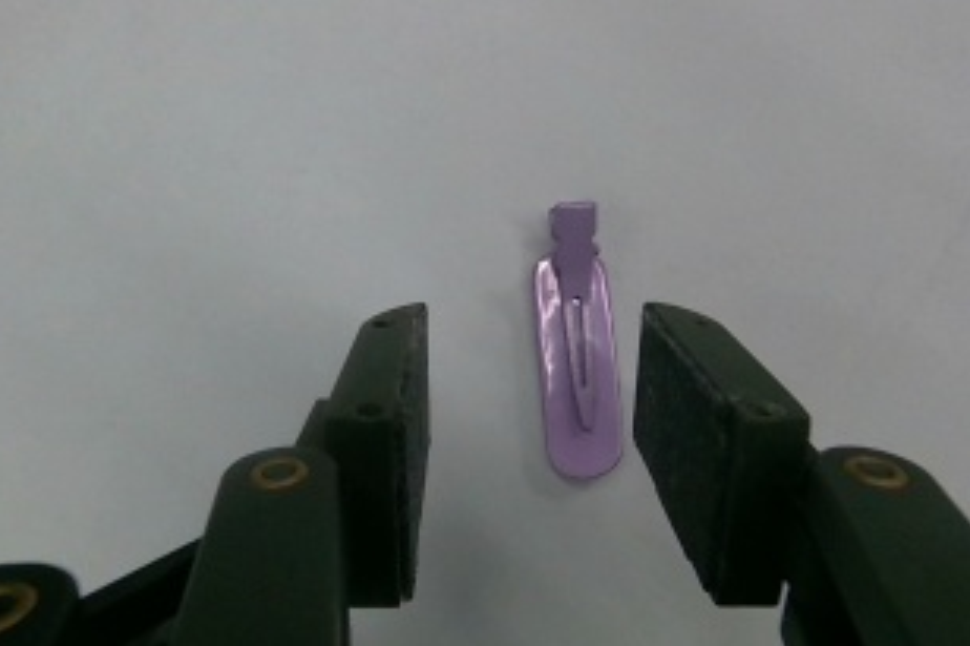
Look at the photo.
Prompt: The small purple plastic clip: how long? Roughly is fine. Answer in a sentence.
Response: That's around 5 cm.

